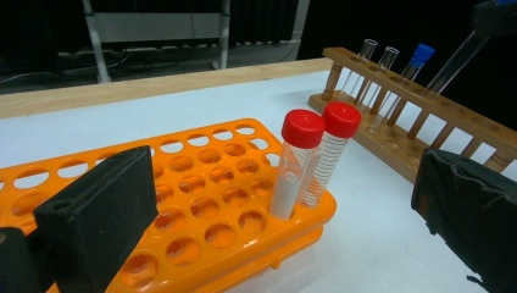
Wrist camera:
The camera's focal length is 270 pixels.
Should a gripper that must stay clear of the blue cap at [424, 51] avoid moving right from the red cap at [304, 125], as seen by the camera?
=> yes
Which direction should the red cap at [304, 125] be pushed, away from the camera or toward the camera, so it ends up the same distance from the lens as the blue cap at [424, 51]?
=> away from the camera
